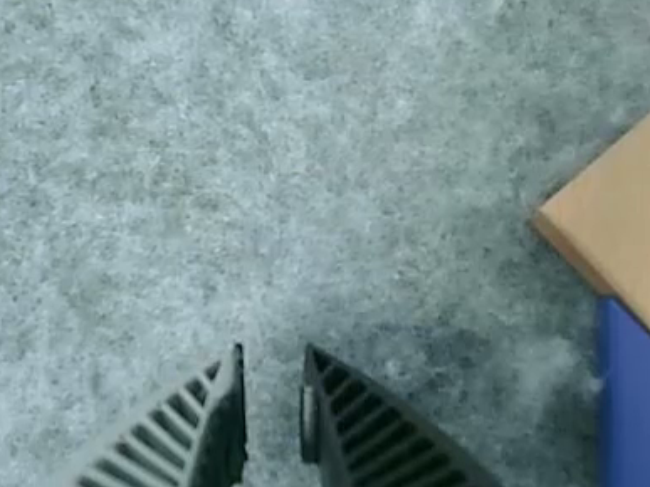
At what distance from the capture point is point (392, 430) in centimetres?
10.5

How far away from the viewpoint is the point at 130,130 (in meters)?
0.17

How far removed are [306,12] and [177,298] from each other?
0.07 meters

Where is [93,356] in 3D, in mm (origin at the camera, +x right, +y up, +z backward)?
(-47, -23, -152)

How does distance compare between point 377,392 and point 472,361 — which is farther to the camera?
point 472,361

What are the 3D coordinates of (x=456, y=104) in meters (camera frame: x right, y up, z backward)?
(0.028, 0.030, -0.164)

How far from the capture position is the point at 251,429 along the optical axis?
0.15 metres

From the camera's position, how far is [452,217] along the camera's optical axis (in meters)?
0.16

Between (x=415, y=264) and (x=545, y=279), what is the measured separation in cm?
2.6

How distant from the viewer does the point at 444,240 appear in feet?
0.51

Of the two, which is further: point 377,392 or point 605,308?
point 605,308

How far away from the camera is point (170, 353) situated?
5.98 inches

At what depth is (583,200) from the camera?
5.79 inches

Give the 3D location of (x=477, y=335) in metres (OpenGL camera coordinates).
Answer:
(0.031, -0.018, -0.151)

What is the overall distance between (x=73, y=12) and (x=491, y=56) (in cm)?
9.3

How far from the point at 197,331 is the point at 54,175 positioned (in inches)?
1.82

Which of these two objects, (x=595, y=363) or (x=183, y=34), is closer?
(x=595, y=363)

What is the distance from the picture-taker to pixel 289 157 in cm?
16.2

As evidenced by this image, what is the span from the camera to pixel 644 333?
5.53 inches

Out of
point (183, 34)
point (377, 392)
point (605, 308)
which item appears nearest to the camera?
point (377, 392)

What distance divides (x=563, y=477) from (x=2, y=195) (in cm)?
12.8

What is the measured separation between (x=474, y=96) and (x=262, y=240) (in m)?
0.06

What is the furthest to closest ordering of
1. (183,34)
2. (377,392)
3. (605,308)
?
1. (183,34)
2. (605,308)
3. (377,392)
